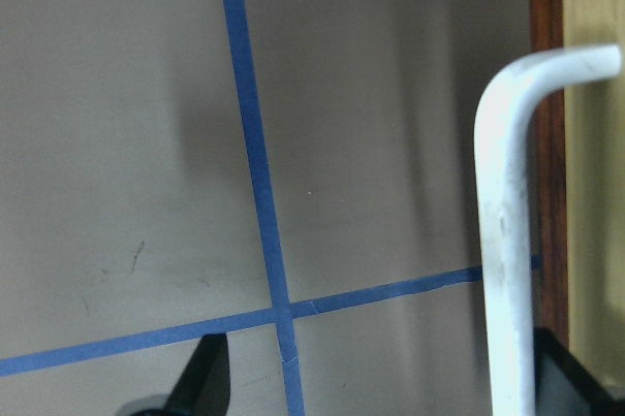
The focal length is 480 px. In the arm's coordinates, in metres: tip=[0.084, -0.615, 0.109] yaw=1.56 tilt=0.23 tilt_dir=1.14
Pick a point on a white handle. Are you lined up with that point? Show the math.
White handle: pixel (512, 95)
Where the gripper would land: (313, 232)
Error right in the picture ≈ 0.037 m
Error up in the picture ≈ 0.081 m
Picture right, in the arm's axes = (cos(yaw), sin(yaw)) = (cos(1.56), sin(1.56)) = (0.011, 1.000)
Picture up, in the arm's axes = (-sin(yaw), cos(yaw)) = (-1.000, 0.011)
Move = error right · picture right + error up · picture up = 0.037 · (0.011, 1.000) + 0.081 · (-1.000, 0.011) = (-0.081, 0.038) m
Goal = tip + move = (0.084, -0.615) + (-0.081, 0.038) = (0.003, -0.577) m
Length of the move = √((-0.081)² + 0.038²) = 0.089 m
Lined up (within 0.02 m)? 0.089 ≥ 0.02, so no
